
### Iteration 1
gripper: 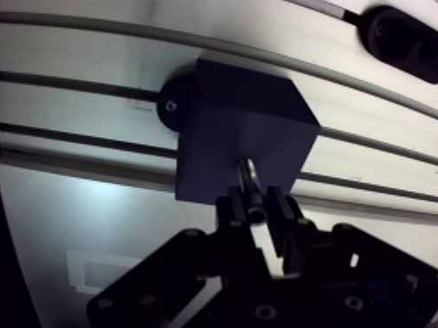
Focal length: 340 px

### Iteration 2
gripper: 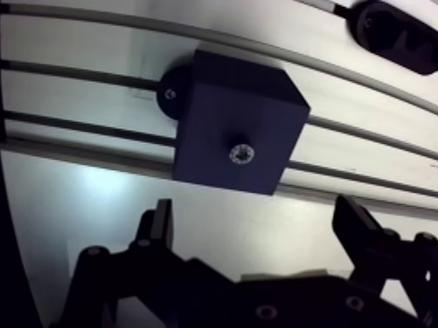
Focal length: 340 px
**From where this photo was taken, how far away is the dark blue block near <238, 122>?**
about 20.7 cm

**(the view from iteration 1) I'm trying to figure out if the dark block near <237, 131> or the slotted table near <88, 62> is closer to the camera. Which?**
the dark block

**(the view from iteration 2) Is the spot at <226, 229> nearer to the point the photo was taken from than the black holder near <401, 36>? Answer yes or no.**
no

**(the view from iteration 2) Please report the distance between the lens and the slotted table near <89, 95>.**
about 26.1 cm

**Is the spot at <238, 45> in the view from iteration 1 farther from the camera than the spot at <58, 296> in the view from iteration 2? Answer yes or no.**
no

